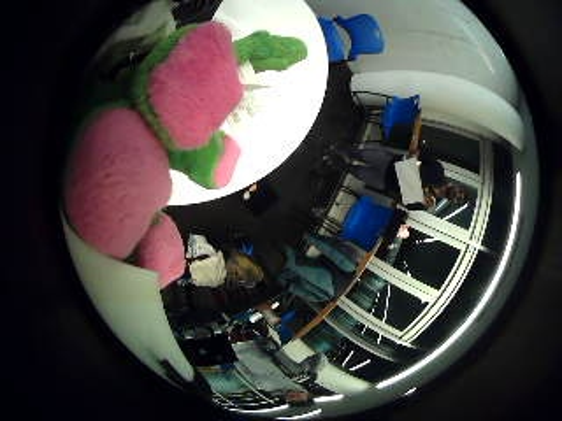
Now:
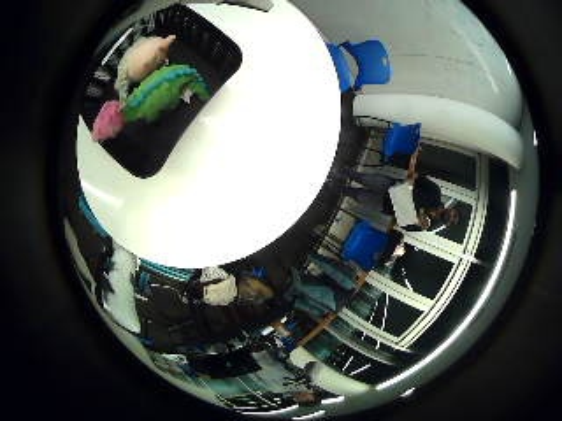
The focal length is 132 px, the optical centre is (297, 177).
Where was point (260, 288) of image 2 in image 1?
[250, 268]
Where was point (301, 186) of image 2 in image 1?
[283, 122]
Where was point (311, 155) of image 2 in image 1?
[294, 90]
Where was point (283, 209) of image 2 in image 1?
[261, 144]
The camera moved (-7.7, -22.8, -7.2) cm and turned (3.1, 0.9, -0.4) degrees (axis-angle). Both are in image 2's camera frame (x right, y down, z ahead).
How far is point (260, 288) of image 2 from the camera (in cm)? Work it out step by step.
In image 1: (250, 268)
Lens distortion: too large to triangulate
Depth by eye ≈ 96.0 cm
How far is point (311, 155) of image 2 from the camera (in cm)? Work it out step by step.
In image 1: (294, 90)
Lens distortion: too large to triangulate
Depth by eye ≈ 56.1 cm
